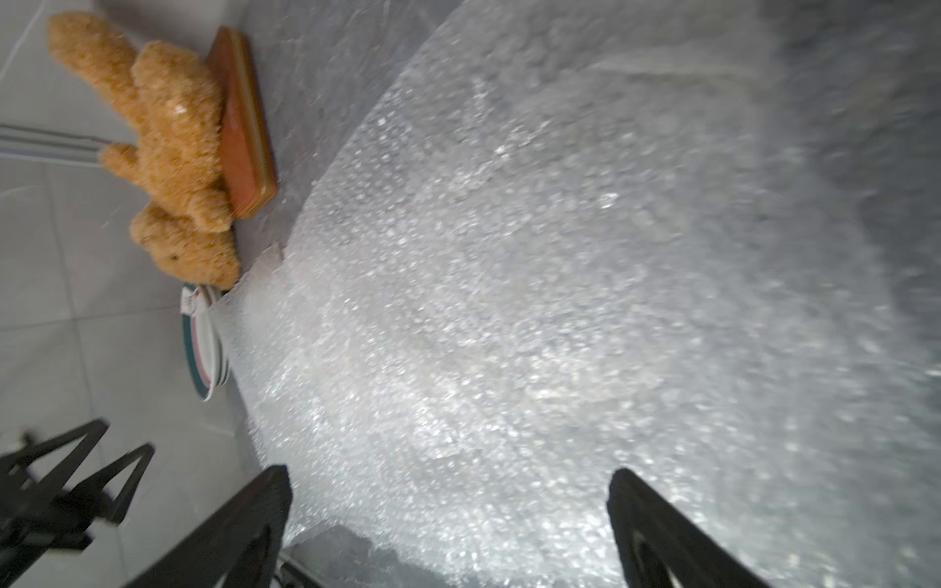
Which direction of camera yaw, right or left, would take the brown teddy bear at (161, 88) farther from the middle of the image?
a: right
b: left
a

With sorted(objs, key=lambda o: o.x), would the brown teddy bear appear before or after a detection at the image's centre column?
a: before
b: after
a

